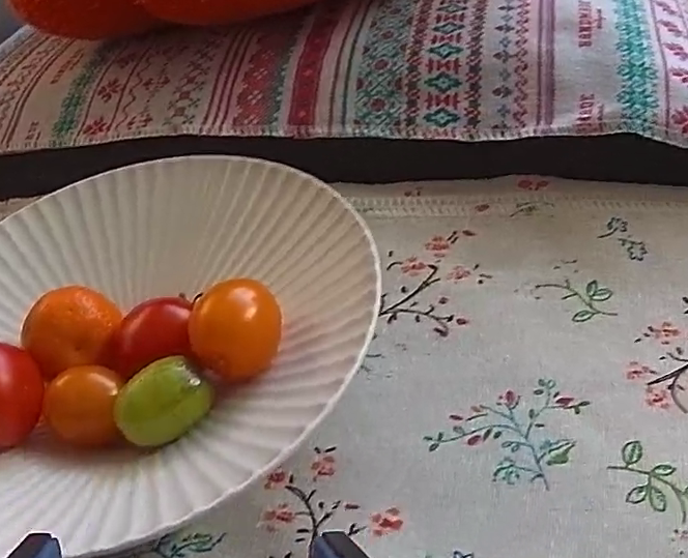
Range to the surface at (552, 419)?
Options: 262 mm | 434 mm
262 mm
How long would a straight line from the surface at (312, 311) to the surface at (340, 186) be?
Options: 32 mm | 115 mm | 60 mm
115 mm
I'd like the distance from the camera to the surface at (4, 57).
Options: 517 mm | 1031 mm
517 mm
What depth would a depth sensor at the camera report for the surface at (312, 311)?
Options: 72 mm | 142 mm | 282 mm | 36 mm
282 mm
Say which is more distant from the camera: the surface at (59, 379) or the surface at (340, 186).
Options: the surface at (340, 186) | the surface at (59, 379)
the surface at (340, 186)
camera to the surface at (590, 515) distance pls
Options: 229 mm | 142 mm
229 mm
